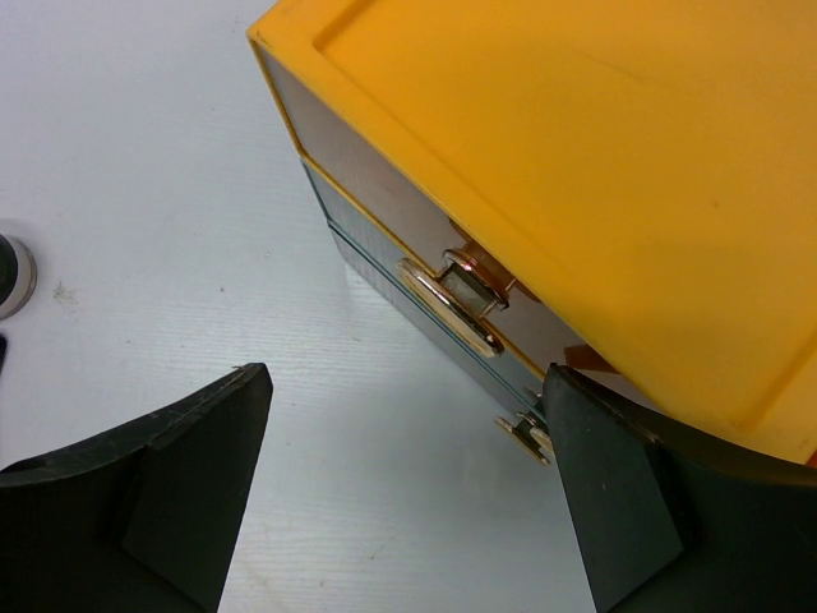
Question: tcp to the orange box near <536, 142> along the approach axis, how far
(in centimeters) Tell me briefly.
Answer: Looks like 2.5 cm.

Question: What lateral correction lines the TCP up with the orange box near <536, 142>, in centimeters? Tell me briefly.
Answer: Roughly 3.1 cm to the right for the orange box near <536, 142>.

